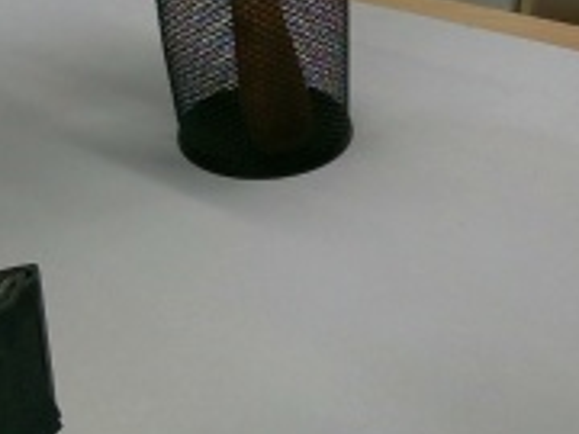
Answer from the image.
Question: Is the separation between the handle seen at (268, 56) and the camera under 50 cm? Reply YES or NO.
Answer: YES

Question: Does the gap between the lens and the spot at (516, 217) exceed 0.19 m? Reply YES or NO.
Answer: YES

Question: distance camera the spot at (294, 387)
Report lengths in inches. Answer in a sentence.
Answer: The estimated depth of the spot at (294, 387) from the camera is 8.3 in.

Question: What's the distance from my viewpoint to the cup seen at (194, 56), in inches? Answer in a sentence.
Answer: The estimated depth of the cup seen at (194, 56) from the camera is 11.3 in.

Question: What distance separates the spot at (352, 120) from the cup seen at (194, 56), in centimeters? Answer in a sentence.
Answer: The spot at (352, 120) and the cup seen at (194, 56) are 9.5 cm apart.

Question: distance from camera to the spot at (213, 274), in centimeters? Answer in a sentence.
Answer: The camera is separated from the spot at (213, 274) by 25.6 cm.

